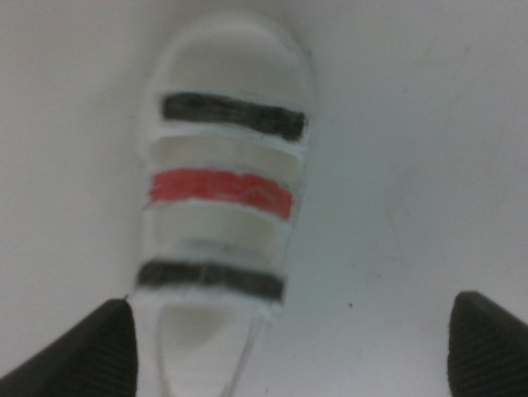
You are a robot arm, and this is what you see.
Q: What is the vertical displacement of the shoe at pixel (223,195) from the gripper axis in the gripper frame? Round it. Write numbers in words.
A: Up: two centimetres
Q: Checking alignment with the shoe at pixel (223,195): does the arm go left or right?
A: Left
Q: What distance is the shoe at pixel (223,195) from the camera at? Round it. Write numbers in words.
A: Fifteen centimetres
